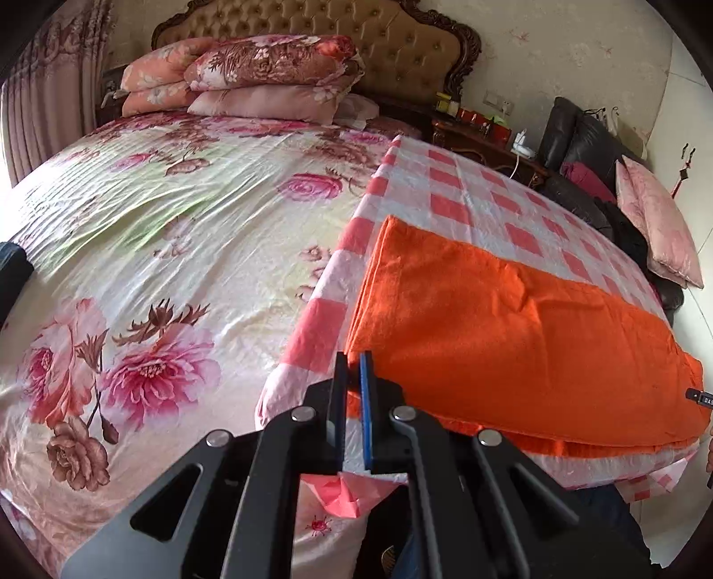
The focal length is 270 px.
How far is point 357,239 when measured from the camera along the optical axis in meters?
0.243

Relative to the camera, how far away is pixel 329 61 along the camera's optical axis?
67.3 cm

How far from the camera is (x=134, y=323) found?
0.855 feet

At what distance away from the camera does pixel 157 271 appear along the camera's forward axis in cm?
32.0

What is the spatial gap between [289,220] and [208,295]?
19.6cm

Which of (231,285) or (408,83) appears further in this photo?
(408,83)

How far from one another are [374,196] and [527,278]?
0.625 ft

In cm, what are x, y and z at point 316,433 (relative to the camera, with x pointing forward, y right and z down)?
(7.2, -1.2, 4.0)

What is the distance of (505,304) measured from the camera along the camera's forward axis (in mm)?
208

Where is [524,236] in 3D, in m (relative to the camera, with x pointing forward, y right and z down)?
(0.330, 0.236, -0.081)

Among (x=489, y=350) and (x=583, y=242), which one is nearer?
(x=489, y=350)

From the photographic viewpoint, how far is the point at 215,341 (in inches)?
11.02

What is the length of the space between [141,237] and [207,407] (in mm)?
325

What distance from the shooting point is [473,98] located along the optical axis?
3.591 feet

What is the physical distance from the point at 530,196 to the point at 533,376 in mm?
470

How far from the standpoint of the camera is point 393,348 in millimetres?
159

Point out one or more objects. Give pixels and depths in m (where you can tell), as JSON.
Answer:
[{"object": "tufted headboard", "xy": [356, 40]}, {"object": "bed", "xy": [178, 222], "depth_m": 0.390}, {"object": "red-and-white checked cloth", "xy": [468, 196], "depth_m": 0.370}]

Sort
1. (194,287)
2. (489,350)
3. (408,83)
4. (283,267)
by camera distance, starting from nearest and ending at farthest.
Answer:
1. (489,350)
2. (194,287)
3. (283,267)
4. (408,83)
